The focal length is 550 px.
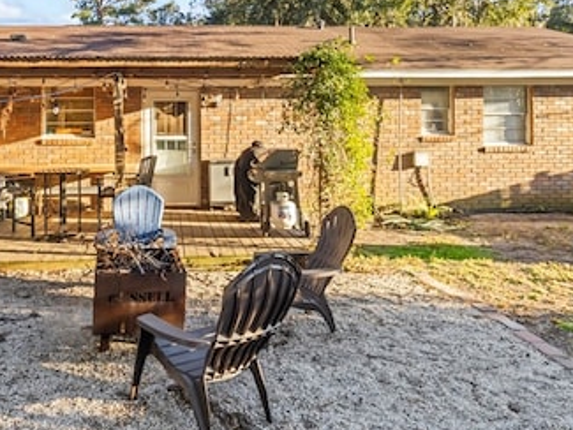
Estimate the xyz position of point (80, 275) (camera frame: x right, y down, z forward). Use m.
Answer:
(-2.44, 0.72, 6.33)

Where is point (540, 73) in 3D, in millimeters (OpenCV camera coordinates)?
(4596, -2690, 11104)

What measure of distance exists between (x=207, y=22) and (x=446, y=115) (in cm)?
1885

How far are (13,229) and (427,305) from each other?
585 cm

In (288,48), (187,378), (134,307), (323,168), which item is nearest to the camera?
(187,378)

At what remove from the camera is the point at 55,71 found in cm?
885

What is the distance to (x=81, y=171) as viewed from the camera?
813 centimetres

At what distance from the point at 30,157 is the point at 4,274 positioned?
4.21m

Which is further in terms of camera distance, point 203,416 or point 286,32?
point 286,32

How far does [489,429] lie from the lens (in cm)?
353

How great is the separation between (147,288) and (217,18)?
23.3m

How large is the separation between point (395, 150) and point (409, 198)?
0.96 m

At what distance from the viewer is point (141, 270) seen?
4.19 meters

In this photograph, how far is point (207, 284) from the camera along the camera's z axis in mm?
6299

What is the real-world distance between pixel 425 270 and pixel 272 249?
1.89 m

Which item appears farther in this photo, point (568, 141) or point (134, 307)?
point (568, 141)

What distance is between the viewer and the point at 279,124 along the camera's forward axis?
10675 millimetres

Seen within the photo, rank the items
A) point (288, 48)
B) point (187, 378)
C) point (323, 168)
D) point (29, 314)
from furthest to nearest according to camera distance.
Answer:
point (288, 48) → point (323, 168) → point (29, 314) → point (187, 378)

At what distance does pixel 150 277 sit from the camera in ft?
13.7

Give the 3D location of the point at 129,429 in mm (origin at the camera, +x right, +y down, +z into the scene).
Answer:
(-901, 1207, 3176)

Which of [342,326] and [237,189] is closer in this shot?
[342,326]

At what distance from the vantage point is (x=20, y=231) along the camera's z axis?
7910mm

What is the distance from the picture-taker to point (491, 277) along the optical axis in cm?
719
